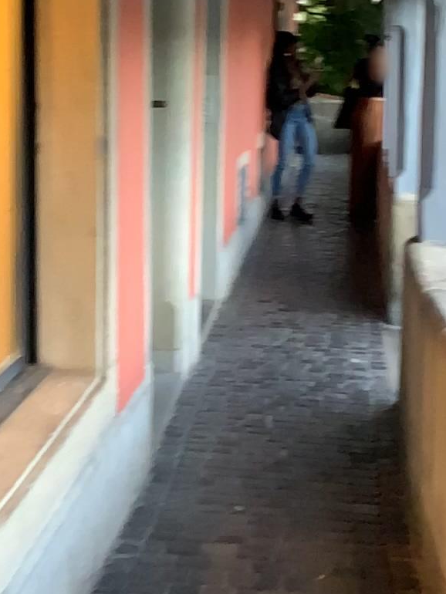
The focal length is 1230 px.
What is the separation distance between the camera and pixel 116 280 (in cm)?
385

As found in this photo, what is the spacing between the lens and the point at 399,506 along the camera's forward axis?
410cm

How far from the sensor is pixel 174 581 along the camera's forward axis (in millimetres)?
3423

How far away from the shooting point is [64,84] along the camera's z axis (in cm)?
356

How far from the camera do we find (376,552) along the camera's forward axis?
12.2 ft

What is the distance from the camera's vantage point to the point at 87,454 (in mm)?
3337
